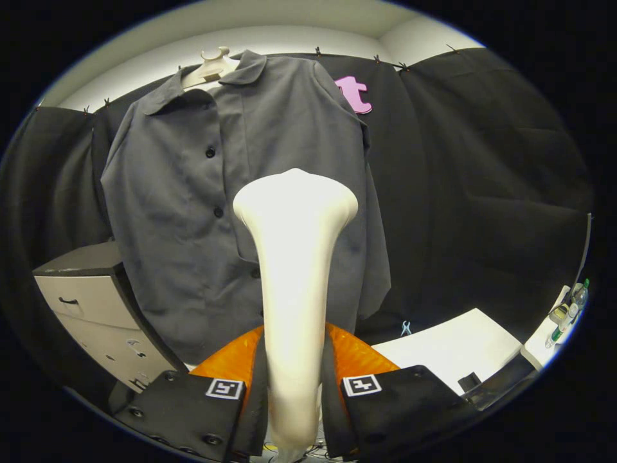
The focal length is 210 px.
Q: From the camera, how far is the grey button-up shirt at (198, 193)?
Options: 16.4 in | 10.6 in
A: 10.6 in
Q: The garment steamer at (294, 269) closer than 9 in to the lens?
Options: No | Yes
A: Yes
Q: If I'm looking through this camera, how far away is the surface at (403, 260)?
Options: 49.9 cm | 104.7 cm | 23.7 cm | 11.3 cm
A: 104.7 cm
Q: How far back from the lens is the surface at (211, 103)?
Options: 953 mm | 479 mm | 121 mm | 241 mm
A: 241 mm
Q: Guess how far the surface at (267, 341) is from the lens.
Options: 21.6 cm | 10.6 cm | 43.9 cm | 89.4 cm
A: 10.6 cm
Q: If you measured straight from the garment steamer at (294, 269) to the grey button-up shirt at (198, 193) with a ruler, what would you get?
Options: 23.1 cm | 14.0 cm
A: 23.1 cm
